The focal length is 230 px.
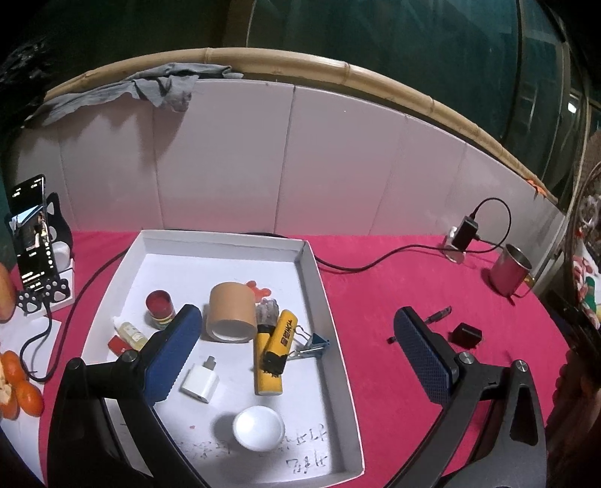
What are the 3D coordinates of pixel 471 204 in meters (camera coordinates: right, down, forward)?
(0.470, -0.111, 0.486)

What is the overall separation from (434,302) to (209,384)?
0.346m

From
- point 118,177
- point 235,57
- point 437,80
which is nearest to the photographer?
point 235,57

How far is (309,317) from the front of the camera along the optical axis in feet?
0.903

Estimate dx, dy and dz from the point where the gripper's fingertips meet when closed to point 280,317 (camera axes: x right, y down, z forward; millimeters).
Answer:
(-18, 45, 116)

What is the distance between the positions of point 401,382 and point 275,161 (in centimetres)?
34.2

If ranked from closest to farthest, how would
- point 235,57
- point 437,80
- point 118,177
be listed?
point 235,57 → point 118,177 → point 437,80

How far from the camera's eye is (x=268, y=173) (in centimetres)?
33.6

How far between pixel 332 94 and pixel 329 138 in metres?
0.071

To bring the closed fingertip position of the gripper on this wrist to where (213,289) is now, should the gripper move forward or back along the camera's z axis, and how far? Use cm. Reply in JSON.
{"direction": "forward", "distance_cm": 10.1}

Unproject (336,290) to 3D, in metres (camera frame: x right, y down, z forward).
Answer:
(0.056, 0.064, 0.322)

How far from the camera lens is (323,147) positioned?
1.079 ft

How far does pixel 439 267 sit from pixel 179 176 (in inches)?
19.59

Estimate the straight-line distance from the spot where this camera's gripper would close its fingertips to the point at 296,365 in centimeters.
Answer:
12.9

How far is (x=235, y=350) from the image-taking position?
0.727 ft

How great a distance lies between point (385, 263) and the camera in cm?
39.1

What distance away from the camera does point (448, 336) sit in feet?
0.883

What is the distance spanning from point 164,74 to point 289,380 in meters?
0.404

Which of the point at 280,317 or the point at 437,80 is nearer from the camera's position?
the point at 280,317

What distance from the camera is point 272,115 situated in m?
0.283

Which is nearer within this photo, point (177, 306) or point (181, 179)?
point (177, 306)

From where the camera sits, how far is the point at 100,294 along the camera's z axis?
0.733 ft

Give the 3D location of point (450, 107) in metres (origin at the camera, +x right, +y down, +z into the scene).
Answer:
(0.459, -0.412, 0.484)

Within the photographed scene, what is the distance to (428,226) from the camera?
1.600 feet

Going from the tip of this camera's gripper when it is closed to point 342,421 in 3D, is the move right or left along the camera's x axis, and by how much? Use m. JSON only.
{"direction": "right", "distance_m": 0.042}

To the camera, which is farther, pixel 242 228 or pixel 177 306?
pixel 242 228

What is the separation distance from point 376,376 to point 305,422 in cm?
9.7
